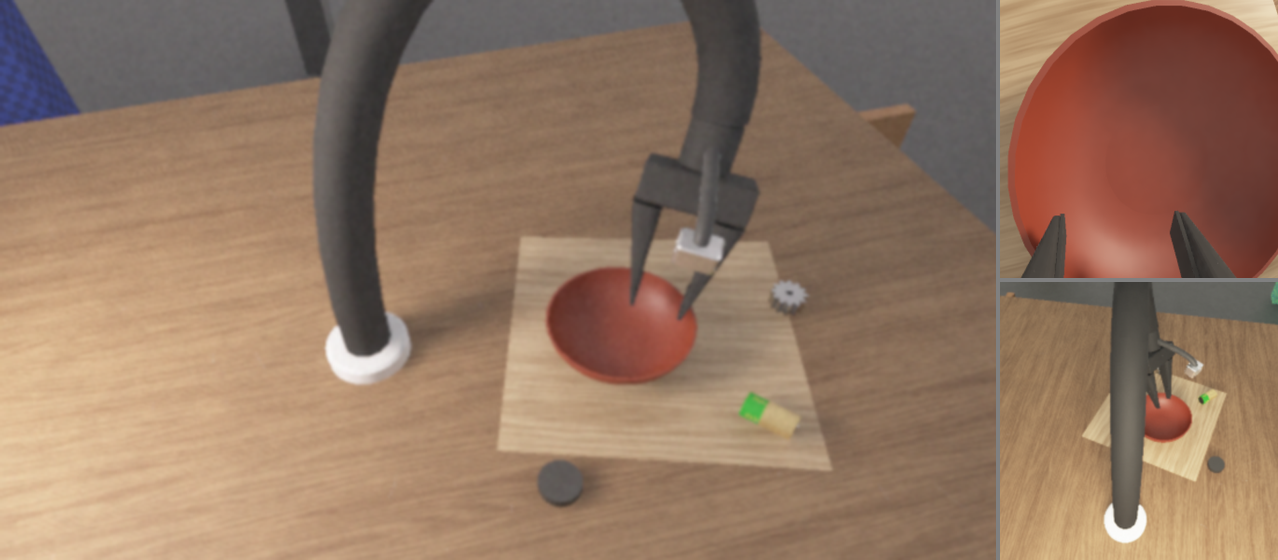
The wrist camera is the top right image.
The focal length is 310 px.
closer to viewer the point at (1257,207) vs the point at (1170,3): The point at (1170,3).
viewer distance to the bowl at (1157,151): 18 cm.
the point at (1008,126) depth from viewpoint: 16 cm.
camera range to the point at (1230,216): 18 cm.
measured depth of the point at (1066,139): 15 cm.
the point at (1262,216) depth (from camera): 18 cm.
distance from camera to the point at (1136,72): 16 cm.
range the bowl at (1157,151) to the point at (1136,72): 5 cm.
